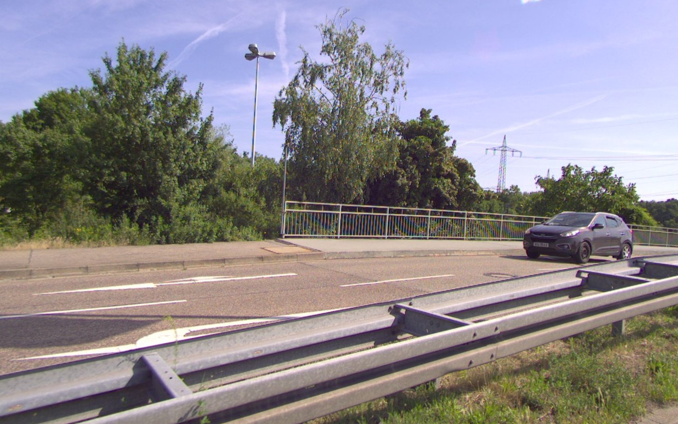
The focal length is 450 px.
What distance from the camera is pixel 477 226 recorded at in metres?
20.9

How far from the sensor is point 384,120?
19.0m

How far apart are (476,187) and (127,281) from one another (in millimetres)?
17214

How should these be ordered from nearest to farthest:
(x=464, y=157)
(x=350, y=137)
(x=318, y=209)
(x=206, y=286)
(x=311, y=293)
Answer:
1. (x=311, y=293)
2. (x=206, y=286)
3. (x=350, y=137)
4. (x=318, y=209)
5. (x=464, y=157)

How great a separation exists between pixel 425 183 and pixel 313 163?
5.54 m

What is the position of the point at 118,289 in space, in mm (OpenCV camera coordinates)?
(-3615, 1216, 7097)

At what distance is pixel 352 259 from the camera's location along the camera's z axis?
11517 mm

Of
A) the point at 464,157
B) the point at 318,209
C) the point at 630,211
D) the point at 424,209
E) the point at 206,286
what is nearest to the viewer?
the point at 206,286

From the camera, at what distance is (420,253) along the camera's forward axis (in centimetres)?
1376

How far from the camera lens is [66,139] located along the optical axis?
47.0ft

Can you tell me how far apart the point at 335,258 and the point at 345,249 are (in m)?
1.13

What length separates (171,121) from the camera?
15.6m

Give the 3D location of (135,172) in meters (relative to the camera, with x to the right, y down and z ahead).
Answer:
(-6.42, -1.20, 13.76)

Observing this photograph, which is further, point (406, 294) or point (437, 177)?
point (437, 177)

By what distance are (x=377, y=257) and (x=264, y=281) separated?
15.0 feet

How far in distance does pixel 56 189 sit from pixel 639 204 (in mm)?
35196

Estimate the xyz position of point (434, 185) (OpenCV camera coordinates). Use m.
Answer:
(4.07, -1.11, 19.68)

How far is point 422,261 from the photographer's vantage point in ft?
37.9

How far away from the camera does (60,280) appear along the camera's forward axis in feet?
26.4

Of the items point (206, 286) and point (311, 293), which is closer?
point (311, 293)

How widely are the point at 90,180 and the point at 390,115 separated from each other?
1193cm

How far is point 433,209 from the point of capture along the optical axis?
66.9 feet

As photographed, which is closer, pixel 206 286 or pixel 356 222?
pixel 206 286
